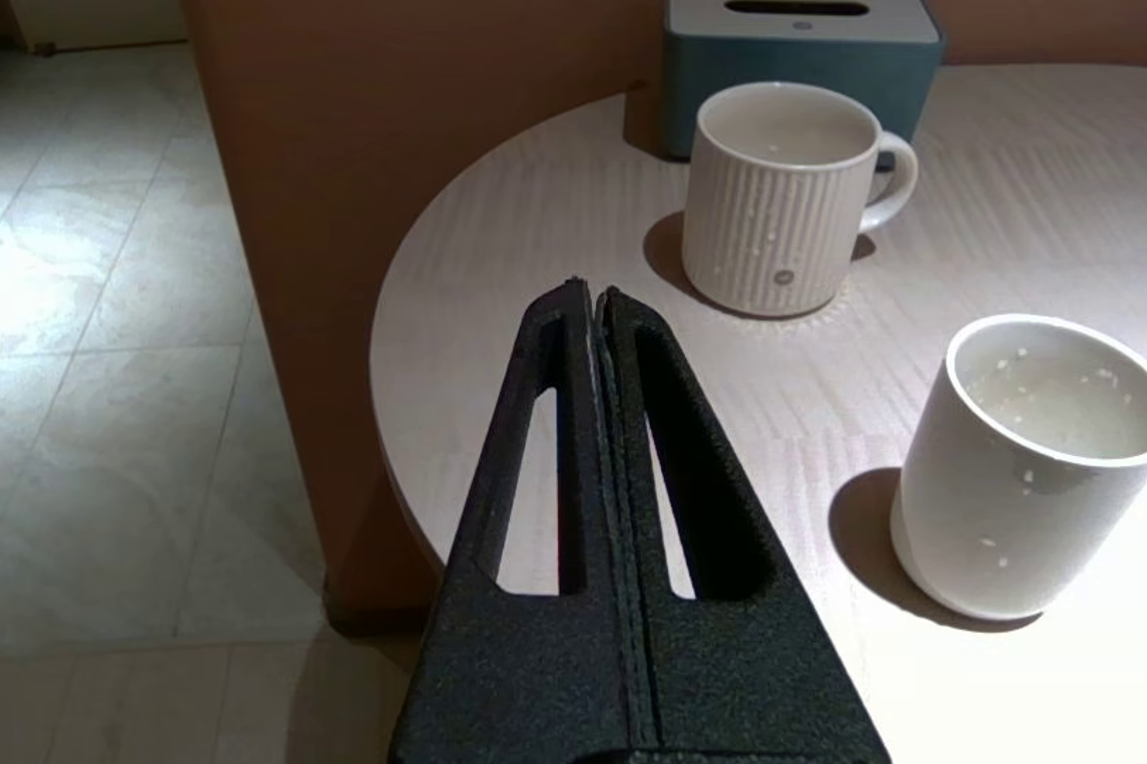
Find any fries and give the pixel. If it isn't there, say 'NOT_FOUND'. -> NOT_FOUND
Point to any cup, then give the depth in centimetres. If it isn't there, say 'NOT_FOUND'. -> 1031,461, 29.4 cm
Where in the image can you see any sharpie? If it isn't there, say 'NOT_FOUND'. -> NOT_FOUND
